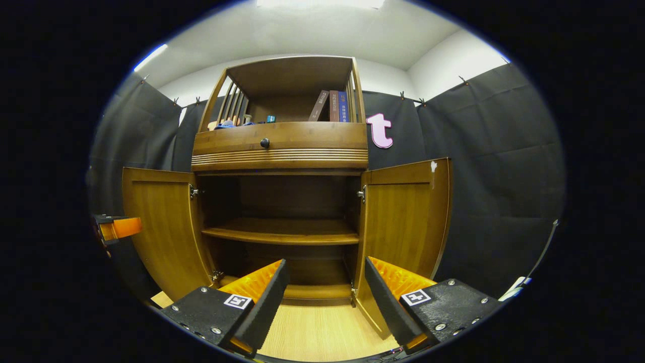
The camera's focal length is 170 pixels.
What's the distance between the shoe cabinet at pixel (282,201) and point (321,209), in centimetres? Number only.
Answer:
21.9
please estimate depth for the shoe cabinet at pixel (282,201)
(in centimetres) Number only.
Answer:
86.8
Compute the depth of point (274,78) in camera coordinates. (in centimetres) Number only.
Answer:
66.7
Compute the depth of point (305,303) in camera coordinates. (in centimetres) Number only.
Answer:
53.5
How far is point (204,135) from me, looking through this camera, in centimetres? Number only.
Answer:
42.2
